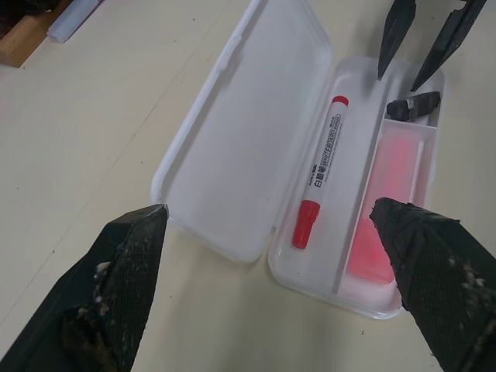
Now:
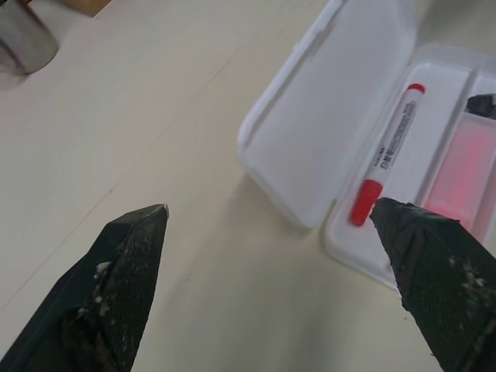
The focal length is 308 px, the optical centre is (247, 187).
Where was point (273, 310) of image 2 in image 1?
[230, 351]
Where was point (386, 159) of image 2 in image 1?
[318, 177]
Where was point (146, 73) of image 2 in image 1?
[77, 120]
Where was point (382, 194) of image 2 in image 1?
[320, 214]
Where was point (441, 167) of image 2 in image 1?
[371, 177]
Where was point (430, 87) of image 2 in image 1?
[352, 99]
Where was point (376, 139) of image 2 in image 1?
[307, 158]
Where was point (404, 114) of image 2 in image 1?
[330, 128]
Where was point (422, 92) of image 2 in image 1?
[346, 104]
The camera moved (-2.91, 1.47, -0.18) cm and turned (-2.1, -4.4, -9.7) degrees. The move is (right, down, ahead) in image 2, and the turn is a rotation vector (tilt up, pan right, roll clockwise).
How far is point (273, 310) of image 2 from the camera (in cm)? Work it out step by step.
In image 1: (230, 351)
Lens distortion: small
Corrected for the turn = (230, 351) rotated by (2.1, 4.4, 9.7) degrees = (228, 333)
Disparity in x = 228 - 273 = -45 px
Pixels from centre = 228 - 247 = -19 px
Depth = (focal length · move right - pixels from centre · move ahead) / disparity = (308 · (-2.91) - (-19) · (-0.18)) / (-45) = (-896.28 - 3.42) / (-45) = -899.7 / (-45) = 20.0 cm
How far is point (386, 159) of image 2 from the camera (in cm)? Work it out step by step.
In image 1: (318, 177)
Lens distortion: small
Corrected for the turn = (318, 177) rotated by (2.1, 4.4, 9.7) degrees = (345, 180)
Disparity in x = 345 - 386 = -41 px
Pixels from centre = 345 - 247 = 98 px
Depth = (focal length · move right - pixels from centre · move ahead) / disparity = (308 · (-2.91) - 98 · (-0.18)) / (-41) = (-896.28 - (-17.64)) / (-41) = -878.64 / (-41) = 21.4 cm
